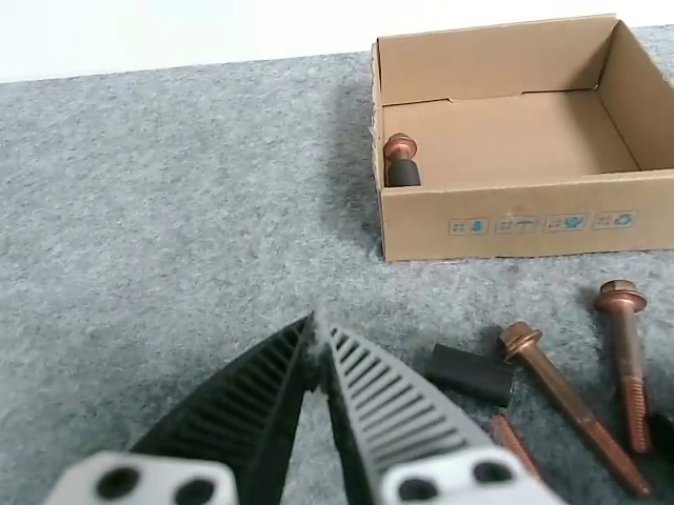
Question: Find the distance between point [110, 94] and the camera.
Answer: 40.0 cm.

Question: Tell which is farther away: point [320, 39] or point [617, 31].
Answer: Point [320, 39].

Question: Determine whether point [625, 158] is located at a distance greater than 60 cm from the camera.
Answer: No.

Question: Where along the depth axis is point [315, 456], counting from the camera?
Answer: 19.0 cm.

